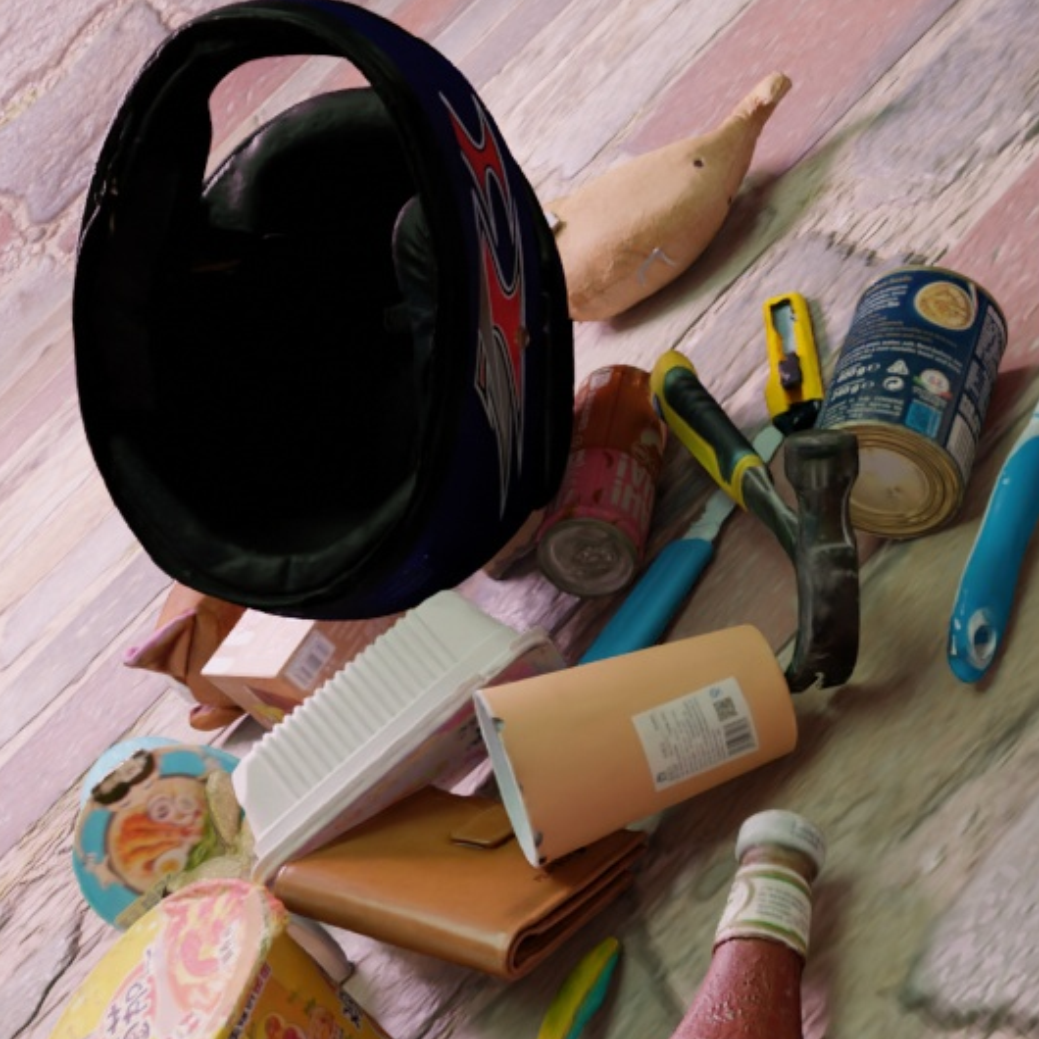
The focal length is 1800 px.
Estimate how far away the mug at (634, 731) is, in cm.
76.0
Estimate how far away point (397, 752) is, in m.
0.84
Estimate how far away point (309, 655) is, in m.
1.02
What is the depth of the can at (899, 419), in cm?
83.5
